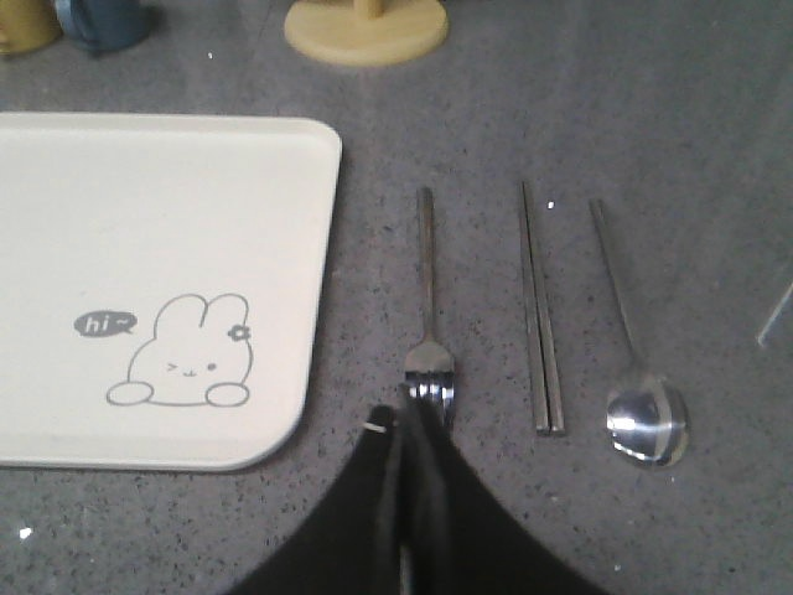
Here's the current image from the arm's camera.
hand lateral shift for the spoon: Right by 11.5 cm
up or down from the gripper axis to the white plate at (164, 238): Down
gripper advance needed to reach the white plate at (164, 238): 25.5 cm
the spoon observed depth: 29.0 cm
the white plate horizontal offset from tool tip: Left by 14.2 cm
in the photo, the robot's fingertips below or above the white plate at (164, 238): Below
